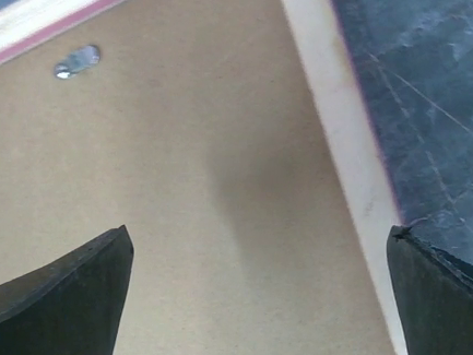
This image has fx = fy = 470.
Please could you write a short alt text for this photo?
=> Small shiny object on a tan, white-edged surface
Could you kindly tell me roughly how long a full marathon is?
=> A full marathon is about 42.2 kilometres long.
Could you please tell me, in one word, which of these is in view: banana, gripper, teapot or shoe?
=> Gripper
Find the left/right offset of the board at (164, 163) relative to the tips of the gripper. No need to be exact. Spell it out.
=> Left by four centimetres
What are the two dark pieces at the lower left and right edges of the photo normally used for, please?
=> They are normally used for grasping and holding objects.
